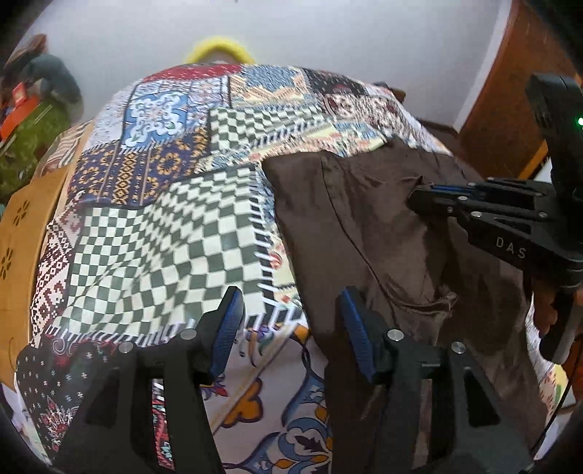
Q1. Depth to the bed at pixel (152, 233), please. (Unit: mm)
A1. About 224 mm.

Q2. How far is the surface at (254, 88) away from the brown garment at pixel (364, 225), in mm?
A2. Somewhere around 403 mm.

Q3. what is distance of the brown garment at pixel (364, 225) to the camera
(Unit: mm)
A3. 161 mm.

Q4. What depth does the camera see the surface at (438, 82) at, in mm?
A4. Approximately 1208 mm.

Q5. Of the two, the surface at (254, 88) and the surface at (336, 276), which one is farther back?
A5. The surface at (254, 88) is the farther one.

